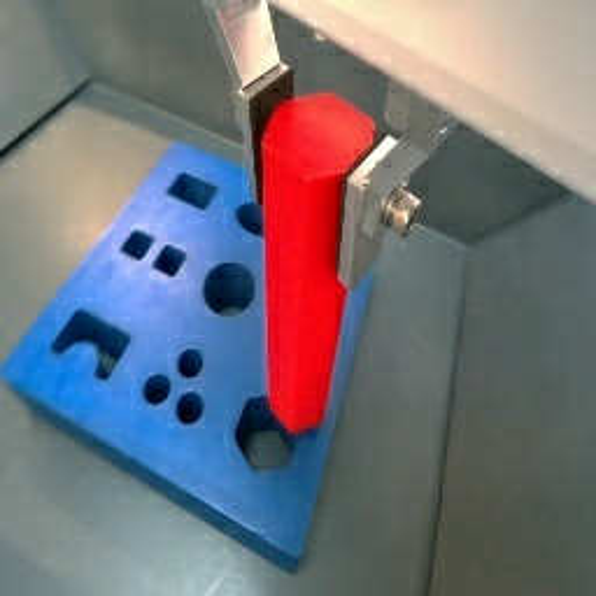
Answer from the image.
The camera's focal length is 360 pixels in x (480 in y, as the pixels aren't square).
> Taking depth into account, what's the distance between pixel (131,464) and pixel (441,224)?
about 14.4 inches
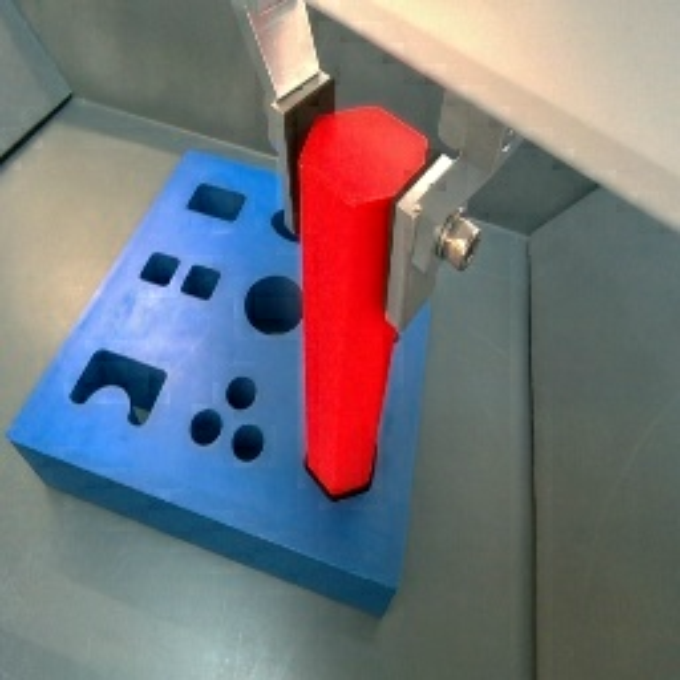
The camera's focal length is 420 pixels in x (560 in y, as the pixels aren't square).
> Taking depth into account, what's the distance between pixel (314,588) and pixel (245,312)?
about 5.7 inches
